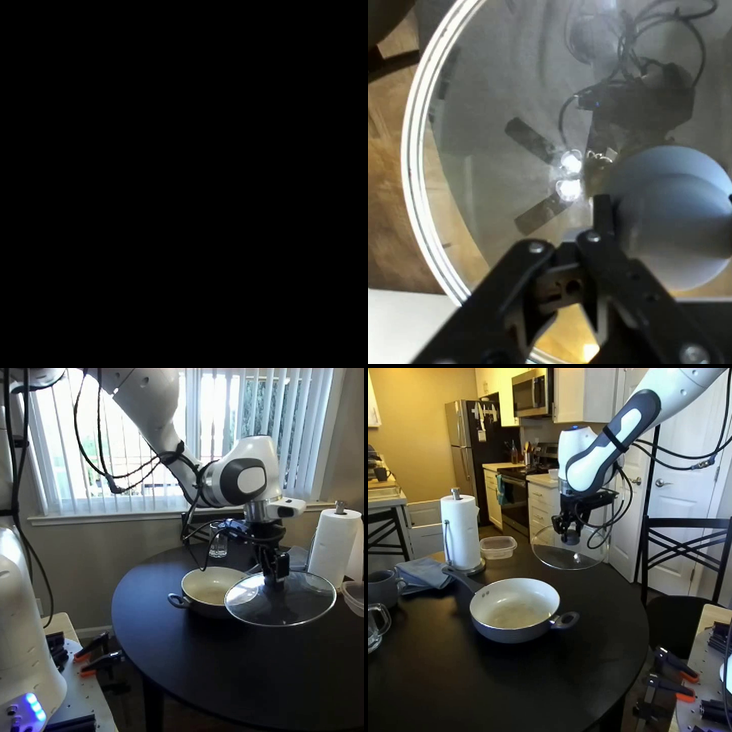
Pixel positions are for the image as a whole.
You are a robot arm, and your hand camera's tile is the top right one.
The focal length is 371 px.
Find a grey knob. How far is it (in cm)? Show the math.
Pixel: (677, 242)
Opposite edges: (652, 147), (701, 286)
Size in the image = √((701 - 652)² + (286 - 147)²) = 147 px
Real size ≈ 5.9 cm
Distance = focal length · real size / size in the image = 371 · 5.9 / 147 = 14.9 cm
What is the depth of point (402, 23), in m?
1.073
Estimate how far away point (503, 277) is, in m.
0.102
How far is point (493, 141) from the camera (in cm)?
19.9
